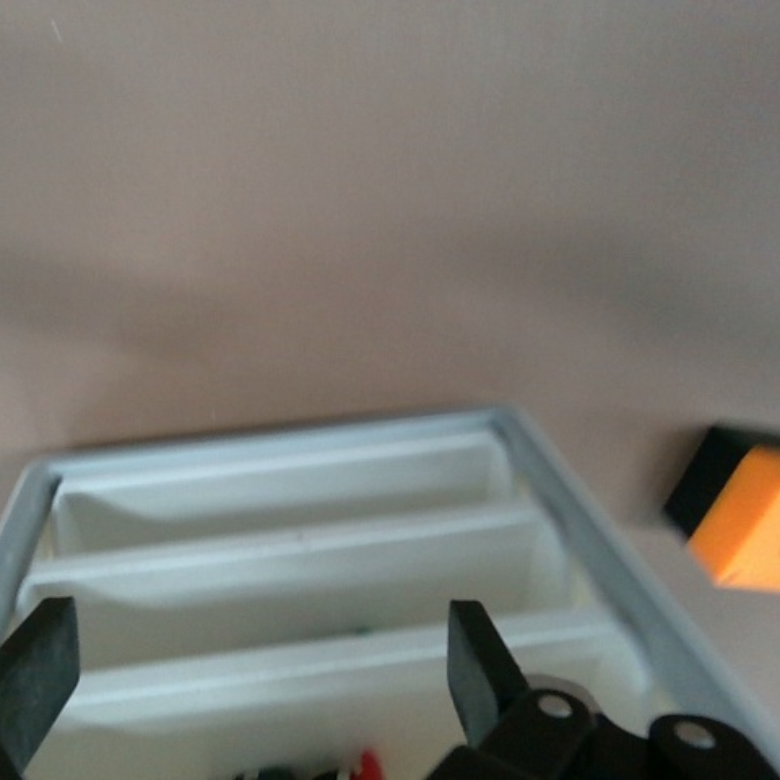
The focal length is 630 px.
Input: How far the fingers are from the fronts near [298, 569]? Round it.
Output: Roughly 0.14 m.
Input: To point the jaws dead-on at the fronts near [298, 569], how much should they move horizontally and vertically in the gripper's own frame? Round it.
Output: Right by 0.01 m, then down by 0.03 m.
